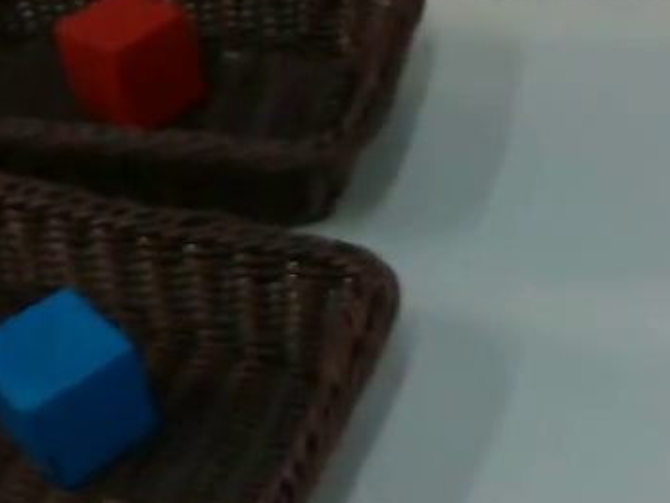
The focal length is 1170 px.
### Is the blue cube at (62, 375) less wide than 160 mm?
Yes.

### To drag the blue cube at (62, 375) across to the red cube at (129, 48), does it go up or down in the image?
Up.

